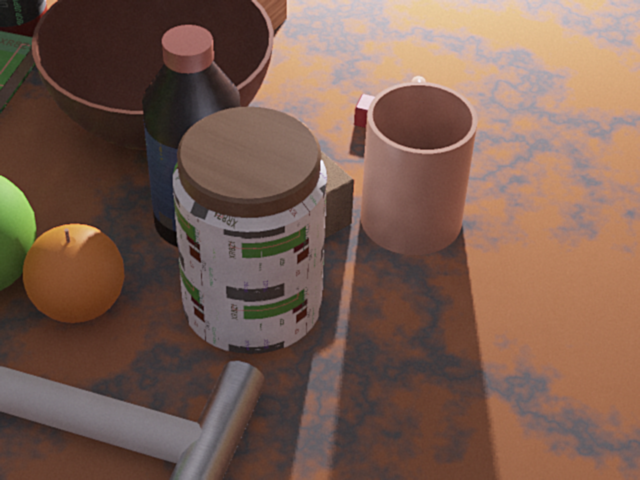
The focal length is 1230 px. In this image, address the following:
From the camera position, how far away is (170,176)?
0.78 metres

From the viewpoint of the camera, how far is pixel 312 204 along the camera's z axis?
690mm

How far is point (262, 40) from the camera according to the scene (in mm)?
895

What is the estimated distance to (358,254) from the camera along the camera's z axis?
2.693ft

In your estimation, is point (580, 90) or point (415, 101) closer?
point (415, 101)

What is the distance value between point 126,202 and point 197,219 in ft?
0.59

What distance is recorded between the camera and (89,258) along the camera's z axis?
0.74 m

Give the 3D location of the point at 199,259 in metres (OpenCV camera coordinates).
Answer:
(-0.069, 0.011, 0.706)

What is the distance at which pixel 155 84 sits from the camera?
75.1cm

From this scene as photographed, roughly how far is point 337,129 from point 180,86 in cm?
19.6

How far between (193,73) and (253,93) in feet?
0.40

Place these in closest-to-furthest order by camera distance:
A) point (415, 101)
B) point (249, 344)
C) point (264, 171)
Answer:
point (264, 171), point (249, 344), point (415, 101)

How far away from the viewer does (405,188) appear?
0.78m

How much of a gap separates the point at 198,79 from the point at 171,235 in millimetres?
124

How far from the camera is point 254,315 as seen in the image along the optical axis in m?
0.73

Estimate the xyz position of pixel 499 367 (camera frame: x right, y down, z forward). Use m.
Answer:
(0.110, 0.078, 0.758)

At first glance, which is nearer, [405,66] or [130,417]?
[130,417]
